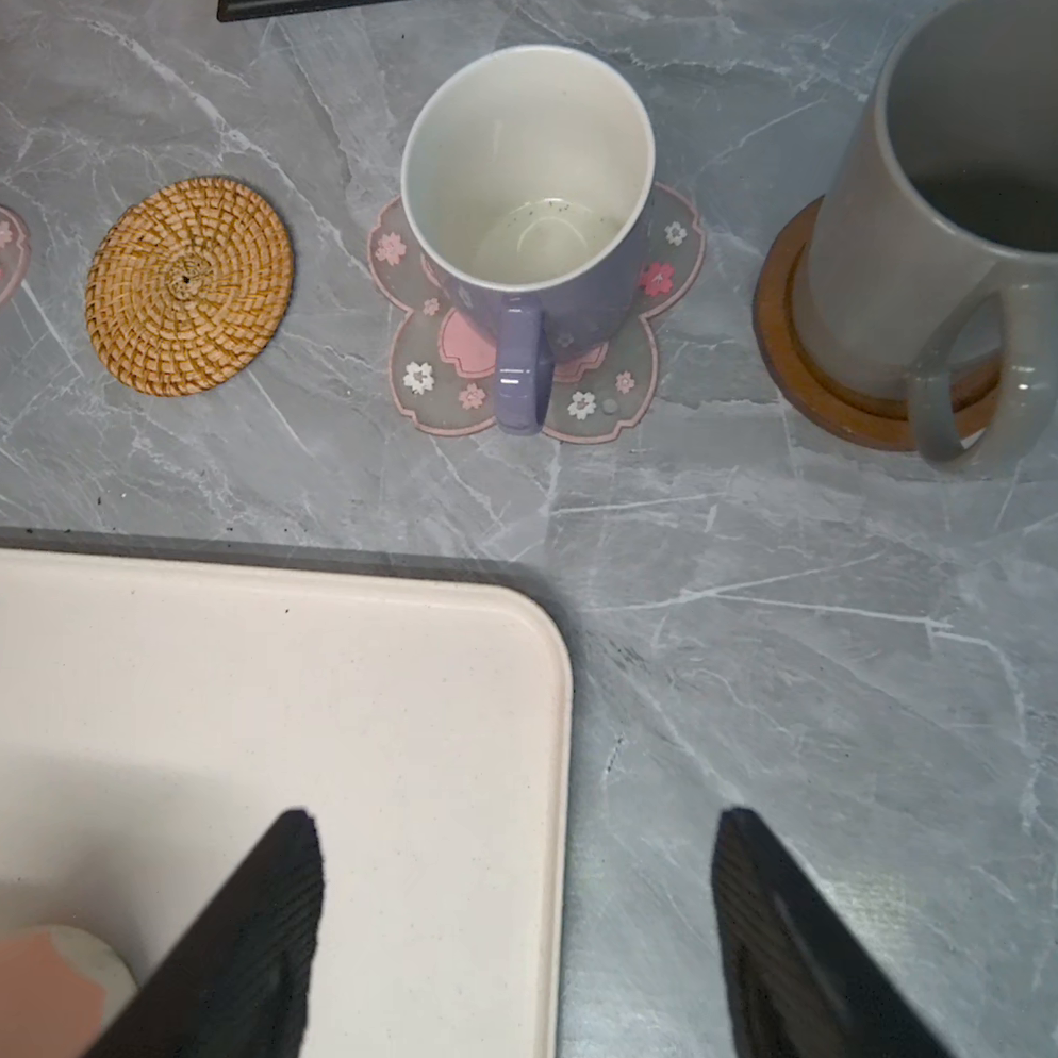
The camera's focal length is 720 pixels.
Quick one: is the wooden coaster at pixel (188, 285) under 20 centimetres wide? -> yes
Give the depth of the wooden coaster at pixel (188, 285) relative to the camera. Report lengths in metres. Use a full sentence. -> In camera coordinates, the wooden coaster at pixel (188, 285) has a depth of 0.349 metres.
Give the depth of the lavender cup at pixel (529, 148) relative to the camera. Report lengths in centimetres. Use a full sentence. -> Relative to the camera, the lavender cup at pixel (529, 148) sits at a depth of 28.8 centimetres.
